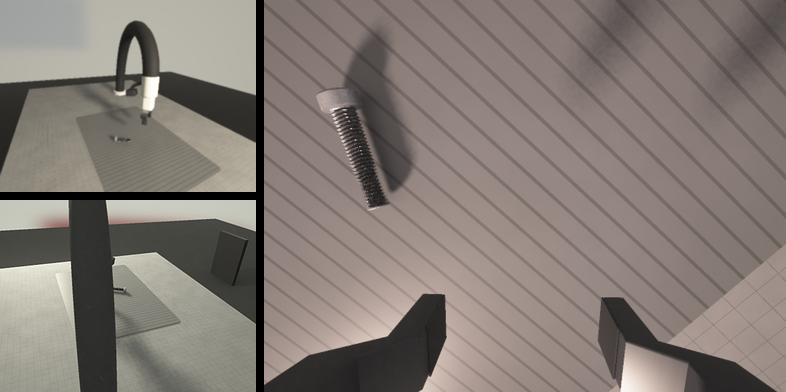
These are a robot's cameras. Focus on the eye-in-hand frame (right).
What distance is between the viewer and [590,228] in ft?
0.509

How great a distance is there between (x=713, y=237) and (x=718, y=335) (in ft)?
0.225

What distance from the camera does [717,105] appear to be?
0.460 feet

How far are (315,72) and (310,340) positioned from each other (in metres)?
0.169

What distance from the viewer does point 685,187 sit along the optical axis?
0.149 meters

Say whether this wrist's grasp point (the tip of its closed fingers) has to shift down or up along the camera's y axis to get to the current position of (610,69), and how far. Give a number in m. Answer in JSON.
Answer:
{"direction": "up", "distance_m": 0.114}

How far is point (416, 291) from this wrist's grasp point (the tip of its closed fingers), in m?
0.094

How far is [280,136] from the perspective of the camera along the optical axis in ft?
0.494

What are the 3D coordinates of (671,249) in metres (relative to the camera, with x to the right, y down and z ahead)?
(0.087, 0.032, 0.156)

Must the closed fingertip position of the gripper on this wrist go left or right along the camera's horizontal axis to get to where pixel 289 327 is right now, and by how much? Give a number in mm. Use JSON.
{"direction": "left", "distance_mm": 156}

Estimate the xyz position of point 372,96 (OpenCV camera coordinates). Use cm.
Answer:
(-8.4, -5.5, 14.5)

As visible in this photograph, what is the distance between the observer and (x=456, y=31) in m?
0.137

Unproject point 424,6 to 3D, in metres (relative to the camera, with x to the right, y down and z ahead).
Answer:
(-0.052, -0.097, 0.135)

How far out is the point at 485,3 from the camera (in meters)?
0.134

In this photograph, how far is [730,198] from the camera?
14.9cm

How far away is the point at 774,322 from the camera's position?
0.165 meters

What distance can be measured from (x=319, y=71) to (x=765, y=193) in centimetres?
25.6

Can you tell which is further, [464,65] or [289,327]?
[289,327]

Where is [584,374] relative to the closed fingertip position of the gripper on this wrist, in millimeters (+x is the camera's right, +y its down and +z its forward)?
(41, 71, 71)

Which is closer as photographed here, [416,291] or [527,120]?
[527,120]

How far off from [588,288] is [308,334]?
18.7 centimetres

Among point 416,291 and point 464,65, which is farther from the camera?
point 416,291

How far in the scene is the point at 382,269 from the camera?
0.164 m

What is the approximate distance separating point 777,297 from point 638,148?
0.425ft

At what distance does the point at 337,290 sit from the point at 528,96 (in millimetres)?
169
